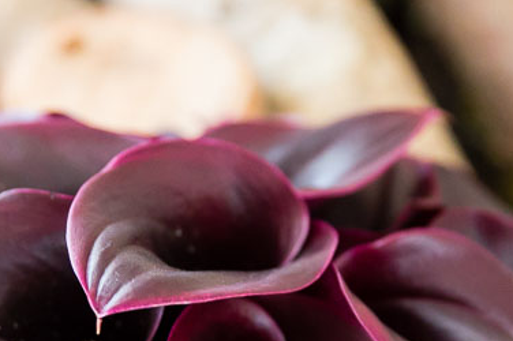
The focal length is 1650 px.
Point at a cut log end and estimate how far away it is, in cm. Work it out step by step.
Location: (130, 74)
Edges: (4, 66), (255, 79)
Span in the image = √((255 − 4)² + (79 − 66)²) = 251 px
Real span ≈ 9.0 cm
Depth = focal length × real span ÷ span in the image = 1650 × 9.0 ÷ 251 = 59.2 cm
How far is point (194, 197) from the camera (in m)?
0.390
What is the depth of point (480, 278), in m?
0.395
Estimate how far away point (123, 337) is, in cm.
39.5
